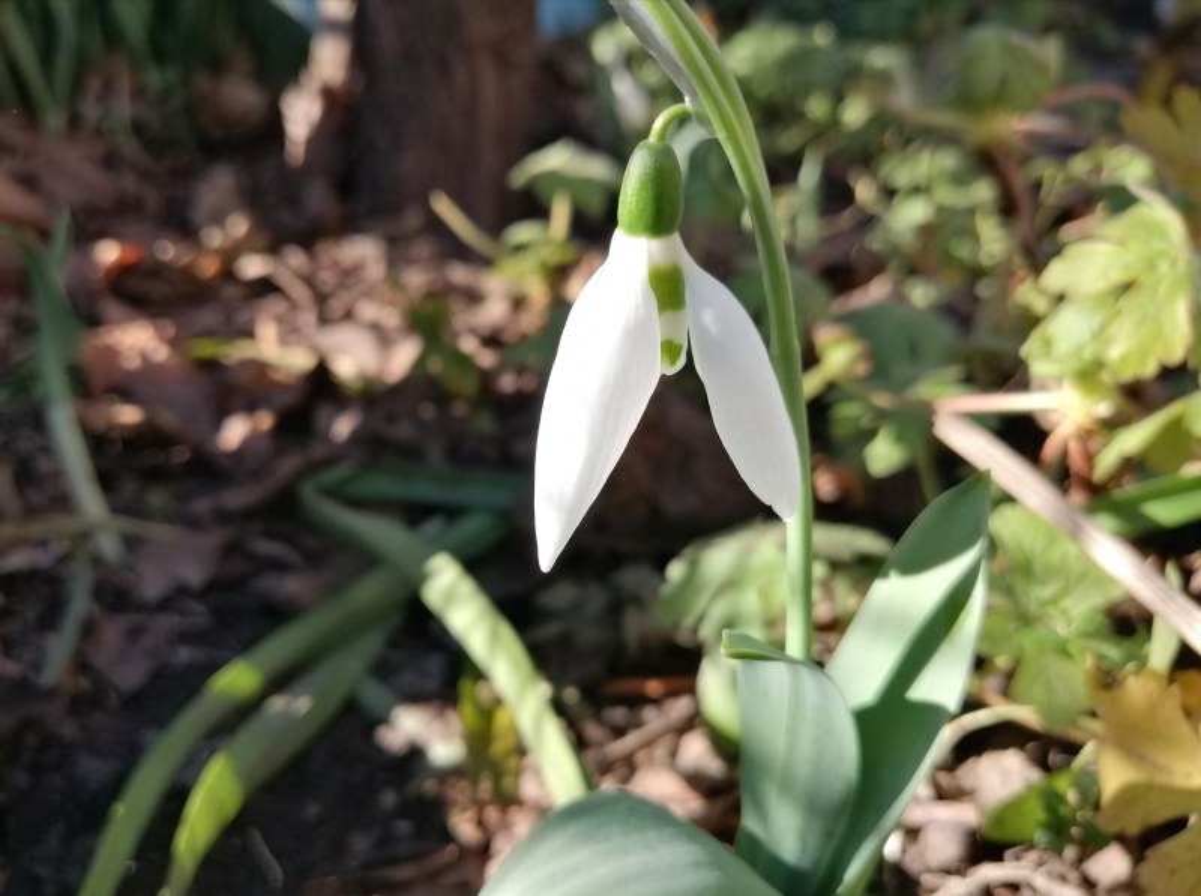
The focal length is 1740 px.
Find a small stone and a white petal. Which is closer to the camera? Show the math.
Small stone: at (997, 776), depth ≈ 17.7 cm
White petal: at (595, 392), depth ≈ 13.2 cm
Comparison: 13.2 < 17.7
Closer: white petal
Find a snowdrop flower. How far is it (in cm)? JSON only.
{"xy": [643, 348], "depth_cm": 13.3}
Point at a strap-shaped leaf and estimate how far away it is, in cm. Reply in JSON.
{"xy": [910, 665], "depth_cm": 15.0}
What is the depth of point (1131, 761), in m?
0.152
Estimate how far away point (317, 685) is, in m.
0.205
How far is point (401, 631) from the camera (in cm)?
22.3
